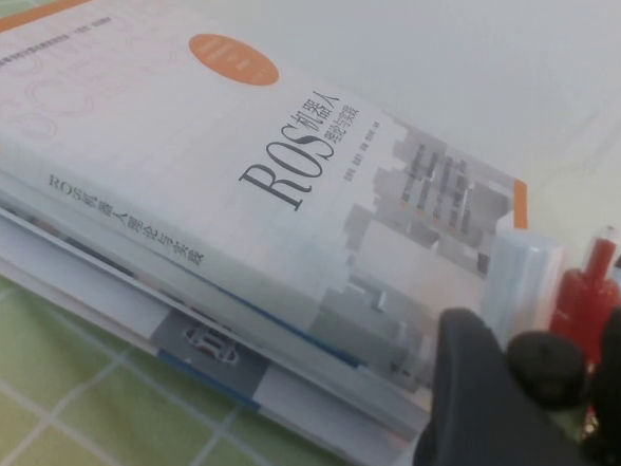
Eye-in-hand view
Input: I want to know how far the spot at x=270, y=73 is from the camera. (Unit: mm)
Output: Roughly 355mm from the viewpoint.
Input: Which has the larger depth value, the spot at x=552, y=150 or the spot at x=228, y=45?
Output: The spot at x=552, y=150 is the farther one.
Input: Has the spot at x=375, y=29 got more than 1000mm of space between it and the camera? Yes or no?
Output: no
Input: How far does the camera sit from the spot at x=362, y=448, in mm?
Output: Somewhere near 244mm.
